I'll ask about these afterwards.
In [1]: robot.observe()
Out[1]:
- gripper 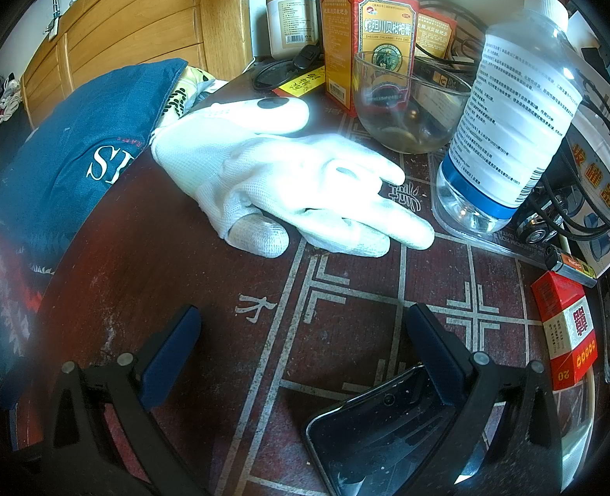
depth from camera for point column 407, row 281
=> 0.170 m, roughly.
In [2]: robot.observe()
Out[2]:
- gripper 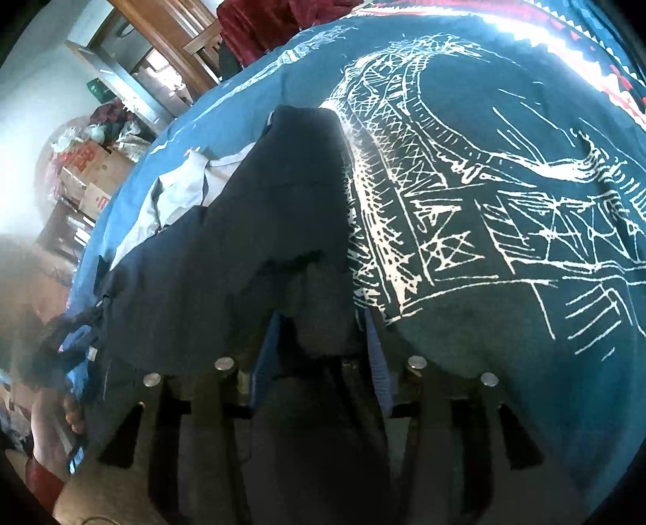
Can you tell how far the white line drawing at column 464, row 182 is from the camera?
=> It's 0.115 m away.
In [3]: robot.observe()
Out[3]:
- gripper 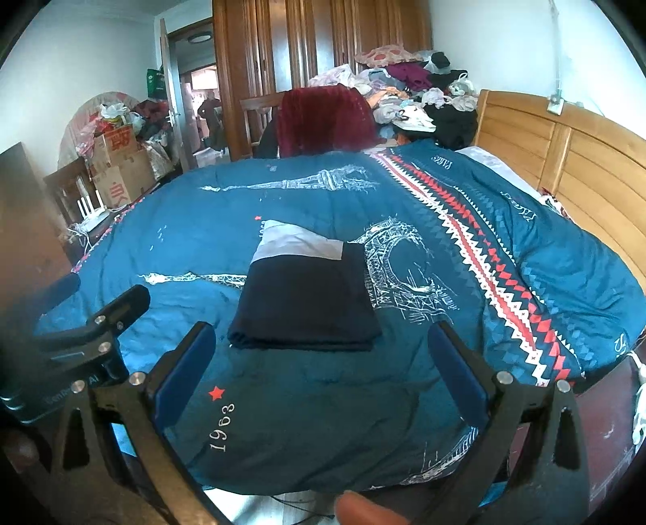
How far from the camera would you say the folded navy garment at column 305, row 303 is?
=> Close to 0.427 m.
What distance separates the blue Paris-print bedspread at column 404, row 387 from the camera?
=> The camera is 0.303 m from the blue Paris-print bedspread at column 404, row 387.
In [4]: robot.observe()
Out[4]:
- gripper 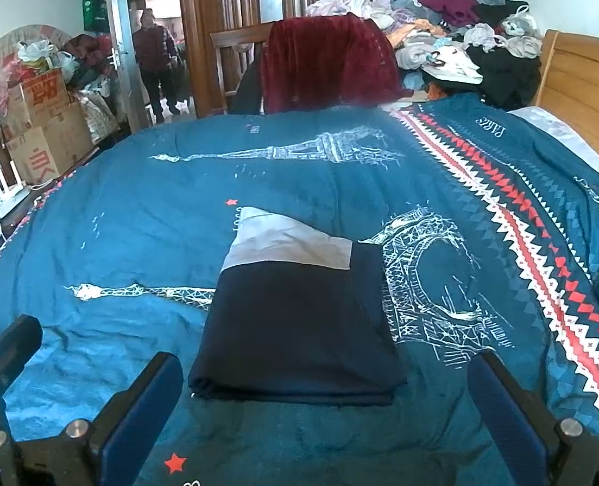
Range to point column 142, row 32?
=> Approximately 2.171 m.
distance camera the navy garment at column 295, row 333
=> About 0.398 m.
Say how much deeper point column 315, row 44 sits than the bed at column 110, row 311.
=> 0.885 m behind.
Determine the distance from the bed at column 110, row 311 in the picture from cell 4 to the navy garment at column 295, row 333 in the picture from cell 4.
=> Looks like 0.298 m.
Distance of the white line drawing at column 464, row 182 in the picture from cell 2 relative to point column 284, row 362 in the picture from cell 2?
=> Estimated: 0.132 m.
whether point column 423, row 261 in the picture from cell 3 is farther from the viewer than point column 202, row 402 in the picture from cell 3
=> Yes
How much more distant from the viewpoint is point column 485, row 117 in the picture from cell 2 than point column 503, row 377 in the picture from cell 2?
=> 0.048 m.
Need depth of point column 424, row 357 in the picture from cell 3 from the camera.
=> Estimated at 0.340 m.
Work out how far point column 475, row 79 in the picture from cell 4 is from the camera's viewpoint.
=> It's 1.131 m away.
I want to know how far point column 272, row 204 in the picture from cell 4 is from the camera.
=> I'd estimate 0.671 m.
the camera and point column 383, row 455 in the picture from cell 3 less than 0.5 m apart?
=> Yes
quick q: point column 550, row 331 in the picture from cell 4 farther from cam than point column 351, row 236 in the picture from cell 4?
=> No
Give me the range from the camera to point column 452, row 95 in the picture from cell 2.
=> Looks like 0.140 m.
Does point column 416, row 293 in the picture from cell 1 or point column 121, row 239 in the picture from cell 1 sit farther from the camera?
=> point column 121, row 239 in the picture from cell 1
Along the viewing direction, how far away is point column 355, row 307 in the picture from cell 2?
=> Point column 355, row 307 in the picture from cell 2 sits about 0.118 m away.
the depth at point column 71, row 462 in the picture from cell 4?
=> I'd estimate 0.053 m.
